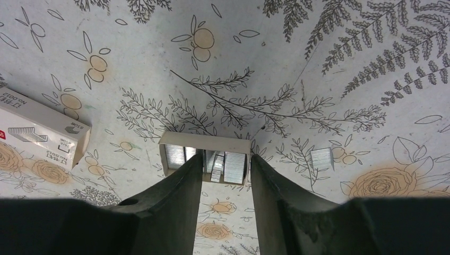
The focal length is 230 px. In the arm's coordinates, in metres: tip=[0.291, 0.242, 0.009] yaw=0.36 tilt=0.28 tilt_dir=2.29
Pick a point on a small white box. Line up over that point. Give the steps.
Small white box: pixel (38, 129)
Going straight down, the gripper lands at: (225, 158)
Offset right in the image ≈ -0.112 m
Offset up in the image ≈ 0.024 m
Image right, in the arm's axes = (cos(yaw), sin(yaw)) = (cos(0.36), sin(0.36)) = (0.936, 0.352)
Image up, in the arm's axes = (-sin(yaw), cos(yaw)) = (-0.352, 0.936)
Move = offset right × image right + offset up × image up = -0.112 × (0.936, 0.352) + 0.024 × (-0.352, 0.936) = (-0.113, -0.017) m
Target = tip + move = (0.291, 0.242) + (-0.113, -0.017) = (0.178, 0.225) m
Distance to move = √((-0.113)² + (-0.017)²) = 0.114 m
Lined up already (within 0.02 m)? 0.114 ≥ 0.02, so no
